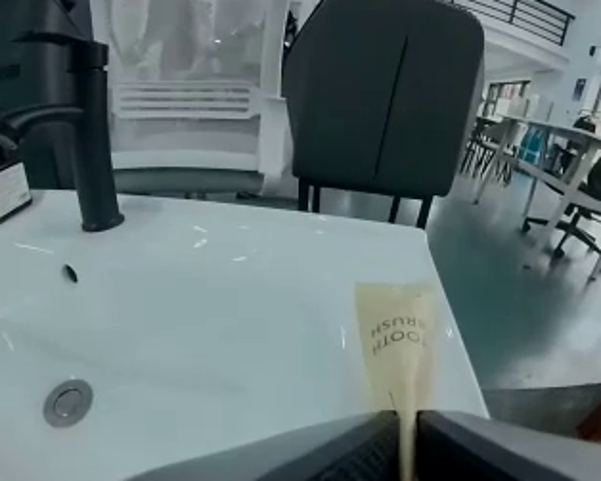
1. Distance from the desk at pixel (221,255) to the spot at (186,447)?
1: 0.045 meters 2: 0.154 meters 3: 0.286 meters 4: 0.083 meters
2: 0.154 meters
2. Distance from the spot at (150,378) to the spot at (546,22)?
1: 4.117 meters 2: 2.547 meters 3: 6.654 meters 4: 1.576 meters
3: 6.654 meters
3. Distance from the spot at (395,140) to the spot at (146,322)?
1: 0.133 meters 2: 0.548 meters 3: 0.270 meters
2: 0.548 meters
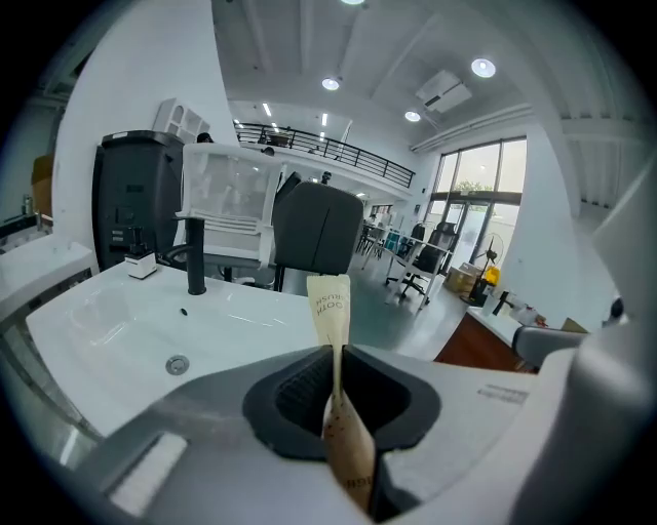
4. Distance from the spot at (369,209) to the black faucet at pixel (195,269)?
1: 4.249 meters 2: 7.191 meters 3: 2.511 meters
2: 7.191 meters
5. Distance from the spot at (368,189) to the spot at (383,304)?
1: 0.622 meters 2: 2.616 meters 3: 5.366 meters 4: 1.275 meters
3: 5.366 meters
6. Distance from the spot at (195,289) to the spot at (381,134)?
1: 6.761 meters 2: 3.220 meters 3: 1.534 meters 4: 0.730 meters
1: 6.761 meters
